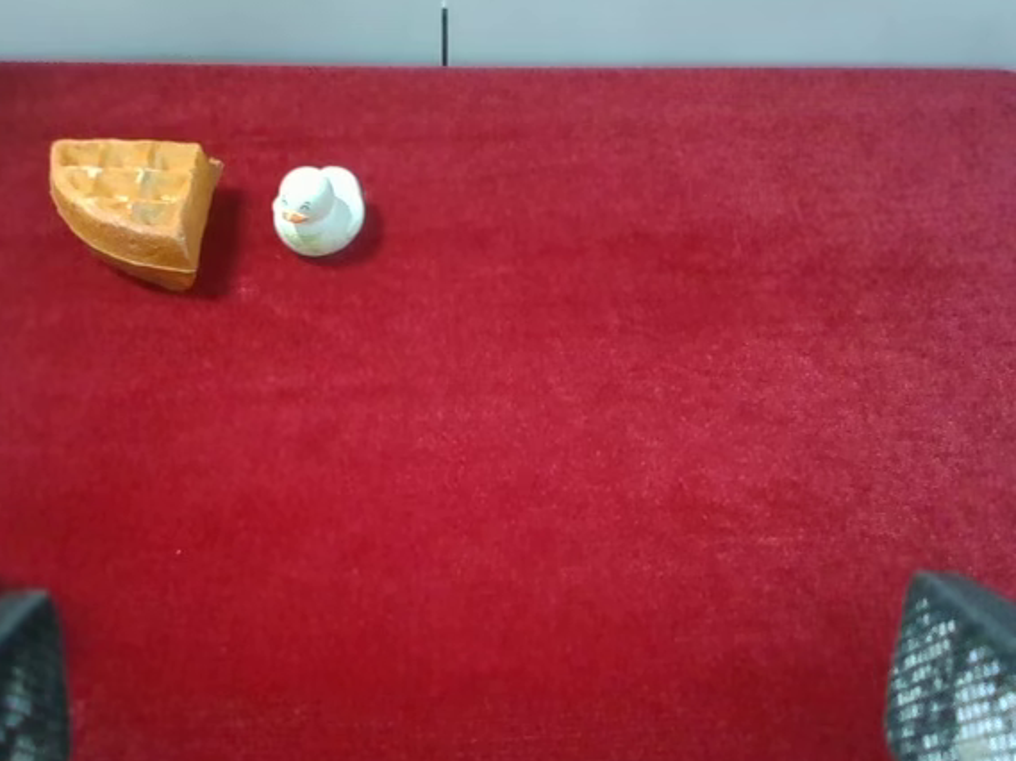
The waffle wedge is at a depth of 52 cm.
The waffle wedge is approximately 8 cm in width.
